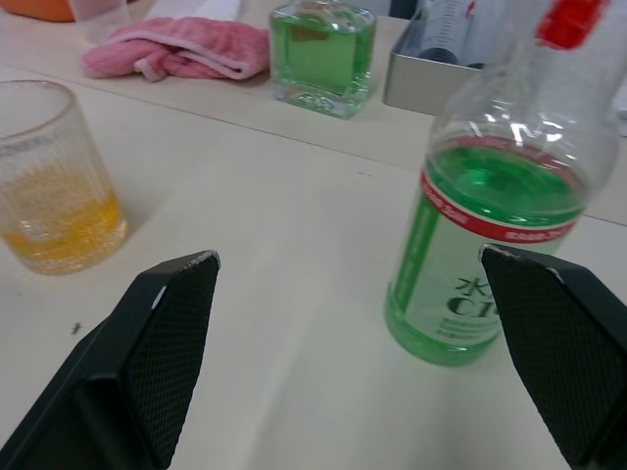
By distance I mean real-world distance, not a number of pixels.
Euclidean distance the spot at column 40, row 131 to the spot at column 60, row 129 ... 0.01 meters
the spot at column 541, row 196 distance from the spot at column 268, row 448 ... 0.16 meters
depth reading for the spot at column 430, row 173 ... 0.15 meters
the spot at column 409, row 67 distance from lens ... 0.38 meters
